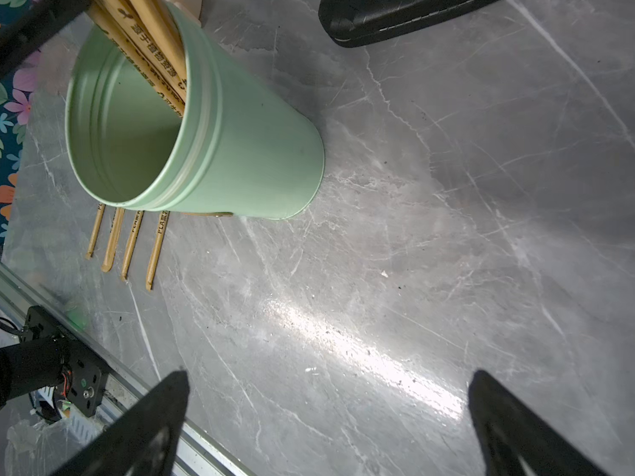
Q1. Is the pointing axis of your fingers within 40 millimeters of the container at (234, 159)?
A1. No.

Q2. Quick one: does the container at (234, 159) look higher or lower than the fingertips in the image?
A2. Higher.

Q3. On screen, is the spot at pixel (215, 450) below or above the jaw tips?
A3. Below.

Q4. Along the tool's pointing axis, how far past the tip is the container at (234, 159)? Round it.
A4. 10 centimeters.

